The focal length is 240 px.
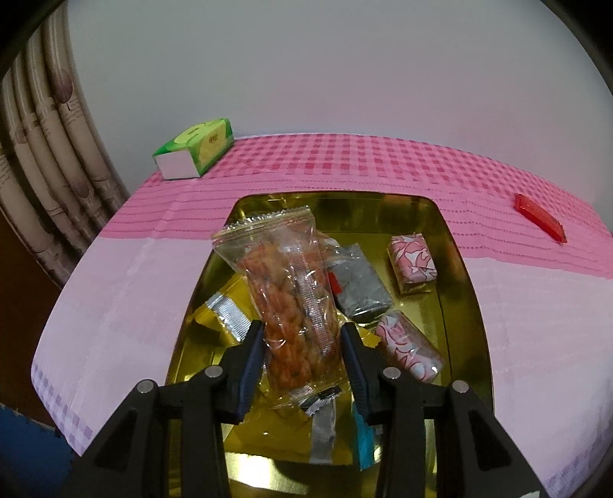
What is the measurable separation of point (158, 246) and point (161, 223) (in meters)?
0.05

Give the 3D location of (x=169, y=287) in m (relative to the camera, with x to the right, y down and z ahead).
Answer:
(-0.135, 0.023, 0.210)

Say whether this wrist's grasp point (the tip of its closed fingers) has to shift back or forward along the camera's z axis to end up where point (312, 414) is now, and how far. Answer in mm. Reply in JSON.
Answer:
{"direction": "back", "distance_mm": 22}

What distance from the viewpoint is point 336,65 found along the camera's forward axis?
11.83 inches

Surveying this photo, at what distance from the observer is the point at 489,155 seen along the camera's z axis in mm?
339

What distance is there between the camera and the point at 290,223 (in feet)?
0.41

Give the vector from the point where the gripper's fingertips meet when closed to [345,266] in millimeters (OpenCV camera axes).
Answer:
(31, -33, 39)

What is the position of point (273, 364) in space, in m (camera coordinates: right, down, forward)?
(-0.014, 0.049, 0.108)

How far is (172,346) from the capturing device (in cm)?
17.1

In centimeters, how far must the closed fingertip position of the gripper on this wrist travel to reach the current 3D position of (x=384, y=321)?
5.1

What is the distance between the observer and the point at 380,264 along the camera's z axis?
0.20 m

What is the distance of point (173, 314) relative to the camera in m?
0.19

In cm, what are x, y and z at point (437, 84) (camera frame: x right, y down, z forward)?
(24.1, -32.1, 27.6)

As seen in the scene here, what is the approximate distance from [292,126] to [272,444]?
0.49 meters

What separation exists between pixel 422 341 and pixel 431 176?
269mm

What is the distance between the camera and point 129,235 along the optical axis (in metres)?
0.28

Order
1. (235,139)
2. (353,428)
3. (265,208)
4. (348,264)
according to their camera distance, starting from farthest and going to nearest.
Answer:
(235,139)
(265,208)
(348,264)
(353,428)

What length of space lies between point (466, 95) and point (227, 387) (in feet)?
1.71

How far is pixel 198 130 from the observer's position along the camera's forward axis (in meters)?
0.34

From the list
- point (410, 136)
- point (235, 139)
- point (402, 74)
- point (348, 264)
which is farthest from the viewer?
point (235, 139)

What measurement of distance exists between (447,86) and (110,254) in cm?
61.9

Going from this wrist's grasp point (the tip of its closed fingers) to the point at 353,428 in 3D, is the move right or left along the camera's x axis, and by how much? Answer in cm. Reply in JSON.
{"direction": "right", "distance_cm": 2.8}

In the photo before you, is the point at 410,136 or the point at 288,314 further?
the point at 410,136

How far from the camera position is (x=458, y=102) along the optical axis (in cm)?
28.6

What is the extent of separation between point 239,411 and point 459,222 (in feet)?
0.91

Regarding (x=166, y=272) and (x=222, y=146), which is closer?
(x=166, y=272)
